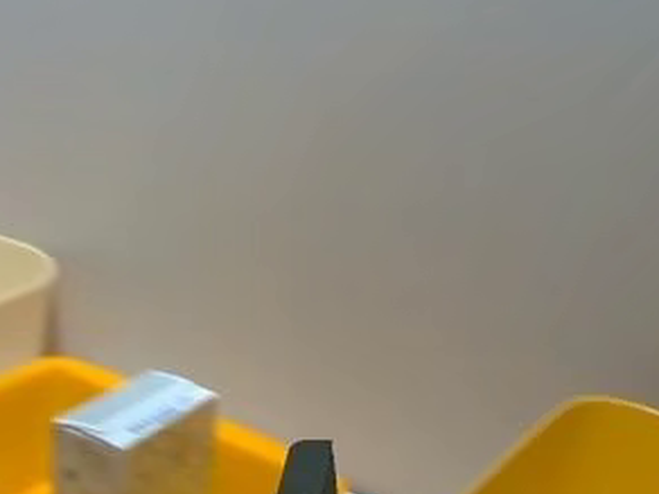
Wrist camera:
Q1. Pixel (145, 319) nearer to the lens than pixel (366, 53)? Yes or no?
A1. No.

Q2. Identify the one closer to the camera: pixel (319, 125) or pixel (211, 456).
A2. Pixel (211, 456) sits closer.

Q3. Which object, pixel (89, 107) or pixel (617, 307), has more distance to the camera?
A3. pixel (89, 107)

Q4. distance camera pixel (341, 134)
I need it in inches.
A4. 18.6 inches, roughly.

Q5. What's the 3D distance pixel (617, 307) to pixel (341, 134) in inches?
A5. About 6.6 inches apart.

